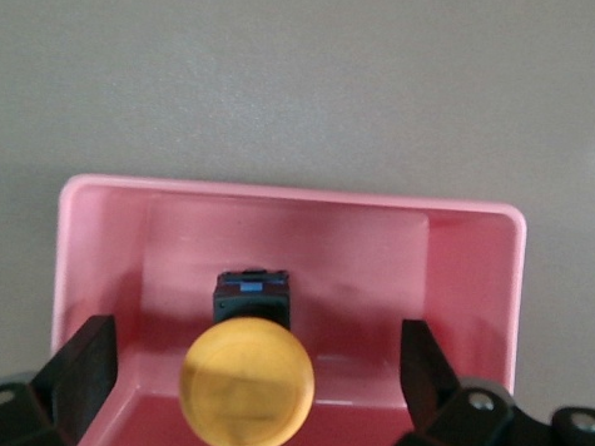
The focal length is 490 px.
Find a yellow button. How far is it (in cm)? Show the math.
Location: (246, 372)
Endpoints: (181, 385), (313, 385)
Size in pixels = 313 - 181 = 132 px
Physical size ≈ 3.8 cm
Depth = focal length * physical size / size in pixels = 490 * 3.8 / 132 = 14.1 cm
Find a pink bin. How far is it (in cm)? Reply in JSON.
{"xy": [145, 243], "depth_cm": 21.3}
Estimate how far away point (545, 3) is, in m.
0.22
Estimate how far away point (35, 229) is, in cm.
21.4
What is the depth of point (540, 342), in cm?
22.2
